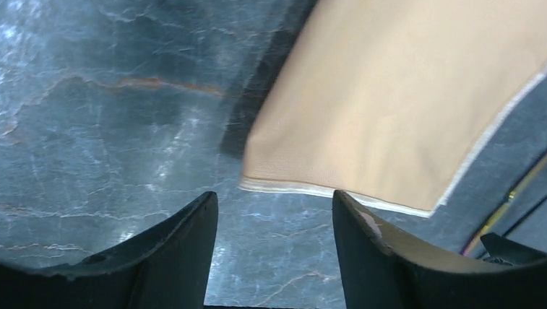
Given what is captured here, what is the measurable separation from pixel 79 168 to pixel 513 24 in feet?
1.06

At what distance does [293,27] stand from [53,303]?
0.17 metres

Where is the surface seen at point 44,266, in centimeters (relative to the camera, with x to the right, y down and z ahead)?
(-13.5, 6.6, 18.3)

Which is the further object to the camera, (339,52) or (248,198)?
(248,198)

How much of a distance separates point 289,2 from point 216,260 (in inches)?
7.30

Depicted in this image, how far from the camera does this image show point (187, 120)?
0.18m

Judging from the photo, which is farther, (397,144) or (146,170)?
(397,144)

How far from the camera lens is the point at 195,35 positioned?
15.7cm

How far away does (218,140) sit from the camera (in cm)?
19.0

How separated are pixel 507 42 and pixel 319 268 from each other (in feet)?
0.84

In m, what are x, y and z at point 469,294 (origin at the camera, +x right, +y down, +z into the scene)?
(0.029, 0.021, 0.046)

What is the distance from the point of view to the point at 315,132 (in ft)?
0.71

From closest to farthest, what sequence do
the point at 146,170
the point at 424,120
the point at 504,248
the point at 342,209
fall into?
the point at 342,209 < the point at 146,170 < the point at 424,120 < the point at 504,248

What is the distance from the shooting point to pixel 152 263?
72 millimetres

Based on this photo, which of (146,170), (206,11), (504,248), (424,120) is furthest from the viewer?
(504,248)

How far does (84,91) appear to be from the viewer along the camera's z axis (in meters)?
0.15

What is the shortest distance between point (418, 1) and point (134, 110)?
18.4cm

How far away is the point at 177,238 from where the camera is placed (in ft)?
0.30

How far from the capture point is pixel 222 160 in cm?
19.8

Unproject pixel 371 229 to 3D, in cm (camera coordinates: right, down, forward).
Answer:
(3.0, 2.3, 9.5)

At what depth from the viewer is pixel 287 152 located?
21.1 cm

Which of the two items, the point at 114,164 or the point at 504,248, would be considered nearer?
the point at 114,164

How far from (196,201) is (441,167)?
260 millimetres
